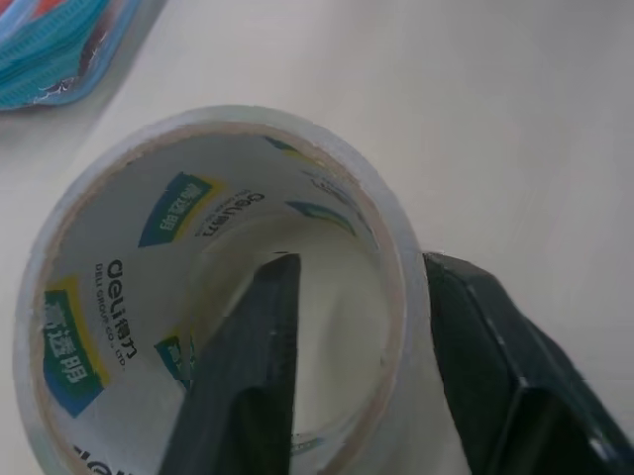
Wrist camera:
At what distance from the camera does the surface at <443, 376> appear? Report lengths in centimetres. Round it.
8 centimetres
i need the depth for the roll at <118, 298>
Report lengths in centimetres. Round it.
10 centimetres
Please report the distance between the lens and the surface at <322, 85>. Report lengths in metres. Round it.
0.16 metres
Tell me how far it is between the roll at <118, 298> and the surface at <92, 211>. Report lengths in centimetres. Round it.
3 centimetres
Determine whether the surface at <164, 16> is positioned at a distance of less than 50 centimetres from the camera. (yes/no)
yes
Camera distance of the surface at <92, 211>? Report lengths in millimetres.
85 millimetres
